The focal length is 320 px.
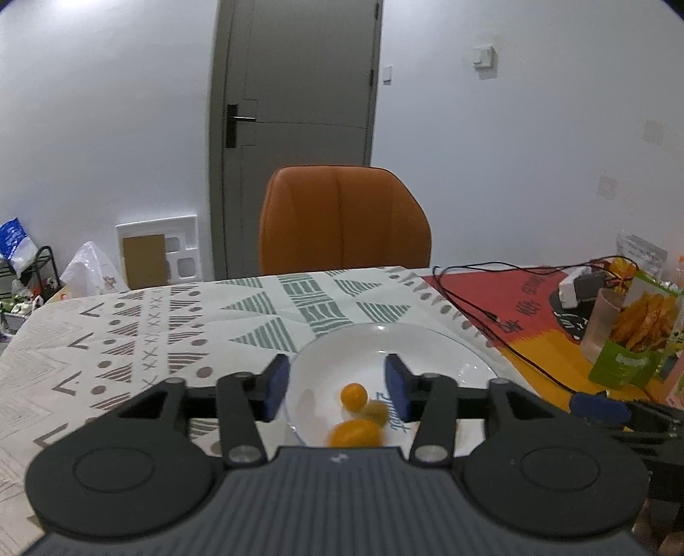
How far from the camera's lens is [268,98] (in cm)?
138.5

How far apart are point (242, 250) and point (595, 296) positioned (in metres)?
1.615

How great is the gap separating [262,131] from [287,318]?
53.91 inches

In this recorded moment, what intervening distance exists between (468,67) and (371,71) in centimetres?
76.4

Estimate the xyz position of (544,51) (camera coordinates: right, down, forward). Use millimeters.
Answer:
(603, -687, 591)

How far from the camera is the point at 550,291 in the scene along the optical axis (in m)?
0.574

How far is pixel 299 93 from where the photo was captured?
4.673 ft

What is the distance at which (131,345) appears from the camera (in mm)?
327

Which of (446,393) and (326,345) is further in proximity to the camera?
(326,345)

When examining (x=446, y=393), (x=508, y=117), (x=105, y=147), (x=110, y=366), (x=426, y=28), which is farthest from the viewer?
(x=105, y=147)

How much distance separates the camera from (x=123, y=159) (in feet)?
4.059

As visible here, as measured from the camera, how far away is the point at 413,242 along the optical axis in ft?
2.768

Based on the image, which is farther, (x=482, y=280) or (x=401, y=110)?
(x=401, y=110)

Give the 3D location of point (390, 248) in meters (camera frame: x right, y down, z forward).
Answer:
(0.141, -0.101, 0.860)

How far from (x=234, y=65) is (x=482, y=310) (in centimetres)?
156.1

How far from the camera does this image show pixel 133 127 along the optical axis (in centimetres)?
118.8

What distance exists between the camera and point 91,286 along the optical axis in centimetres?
120.8

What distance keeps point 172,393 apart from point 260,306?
14.01 inches

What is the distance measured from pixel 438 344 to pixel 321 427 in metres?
0.160

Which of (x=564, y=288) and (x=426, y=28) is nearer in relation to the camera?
(x=564, y=288)

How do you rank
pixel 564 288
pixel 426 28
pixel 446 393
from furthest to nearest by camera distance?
pixel 426 28 → pixel 564 288 → pixel 446 393

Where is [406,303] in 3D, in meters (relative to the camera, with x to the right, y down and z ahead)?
(0.101, 0.027, 0.469)

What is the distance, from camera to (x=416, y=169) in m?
1.343
